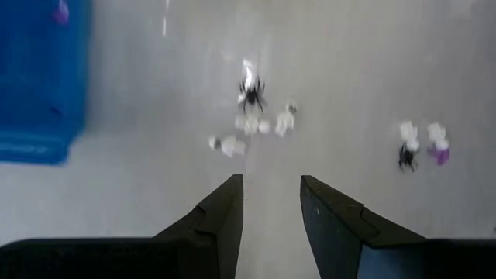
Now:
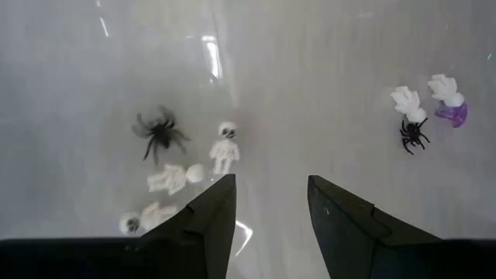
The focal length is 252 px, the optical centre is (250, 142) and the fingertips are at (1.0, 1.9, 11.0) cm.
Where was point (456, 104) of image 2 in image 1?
[443, 148]
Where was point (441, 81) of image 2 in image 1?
[436, 127]
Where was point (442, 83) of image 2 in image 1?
[436, 129]
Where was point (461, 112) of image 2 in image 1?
[445, 154]
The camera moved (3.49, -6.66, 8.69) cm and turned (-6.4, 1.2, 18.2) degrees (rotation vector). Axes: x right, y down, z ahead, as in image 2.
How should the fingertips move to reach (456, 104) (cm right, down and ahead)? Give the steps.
Match in image 1: (443, 148)
Lens distortion: small
With the camera's turn undone = (443, 148) rotated by (6.4, -1.2, -18.2) degrees = (426, 60)
Parallax in y = 60 - 104 = -44 px
Pixels from centre = 60 - 142 = -82 px
Depth = (focal length × move down - pixels from centre × move ahead) / parallax = (252 × (-6.66) - (-82) × 8.69) / (-44) = (-1678.32 - (-712.58)) / (-44) = -965.74 / (-44) = 21.9 cm
Right of the camera ≈ 18.2 cm
Down from the camera ≈ -3.4 cm
Offset = (right, down, depth) - fingertips = (18.2, -3.4, 21.9) - (1.0, 1.9, 11.0) = (17.2, -5.3, 10.9) cm
Between the fingers? no
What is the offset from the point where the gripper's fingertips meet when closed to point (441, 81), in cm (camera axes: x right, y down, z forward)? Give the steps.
Match in image 1: (436, 127)
Lens distortion: small
With the camera's turn undone = (436, 127) rotated by (6.4, -1.2, -18.2) degrees = (414, 42)
Parallax in y = 42 - 81 = -39 px
Pixels from centre = 42 - 142 = -100 px
Depth = (focal length × move down - pixels from centre × move ahead) / parallax = (252 × (-6.66) - (-100) × 8.69) / (-39) = (-1678.32 - (-869)) / (-39) = -809.32 / (-39) = 20.8 cm
Right of the camera ≈ 16.0 cm
Down from the camera ≈ -5.1 cm
Offset = (right, down, depth) - fingertips = (16.0, -5.1, 20.8) - (1.0, 1.9, 11.0) = (15.0, -7.0, 9.8) cm
Between the fingers? no
